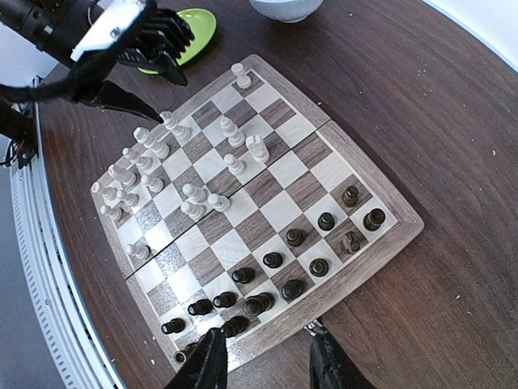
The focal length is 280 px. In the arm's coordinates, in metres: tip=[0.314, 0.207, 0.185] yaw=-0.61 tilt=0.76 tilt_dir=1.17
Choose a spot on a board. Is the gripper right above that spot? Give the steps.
Board: at (281, 194)
Going straight down, the gripper lands at: (300, 306)
Offset right in the picture ≈ -0.015 m
Offset up in the picture ≈ 0.105 m
Picture right, in the arm's axes = (cos(yaw), sin(yaw)) = (cos(-0.61), sin(-0.61)) = (0.820, -0.573)
Picture up, in the arm's axes = (-sin(yaw), cos(yaw)) = (0.573, 0.820)
Move = offset right * picture right + offset up * picture up = -0.015 * (0.820, -0.573) + 0.105 * (0.573, 0.820) = (0.048, 0.095) m
Target = tip + move = (0.314, 0.207) + (0.048, 0.095) = (0.362, 0.302) m
Distance to move = sqrt(0.048^2 + 0.095^2) = 0.106 m
Lined up (within 0.02 m)? 0.106 >= 0.02, so no
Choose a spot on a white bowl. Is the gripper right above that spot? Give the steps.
White bowl: at (288, 11)
Going straight down, the gripper lands at: (300, 306)
Offset right in the picture ≈ 0.012 m, ignoring height (the point only appears left of the landing spot because of the viewpoint)
Offset up in the picture ≈ 0.350 m
Picture right, in the arm's axes = (cos(yaw), sin(yaw)) = (cos(-0.61), sin(-0.61)) = (0.820, -0.573)
Picture up, in the arm's axes = (-sin(yaw), cos(yaw)) = (0.573, 0.820)
Move = offset right * picture right + offset up * picture up = 0.012 * (0.820, -0.573) + 0.350 * (0.573, 0.820) = (0.210, 0.280) m
Target = tip + move = (0.314, 0.207) + (0.210, 0.280) = (0.524, 0.487) m
Distance to move = sqrt(0.210^2 + 0.280^2) = 0.350 m
Lined up (within 0.02 m)? 0.350 >= 0.02, so no
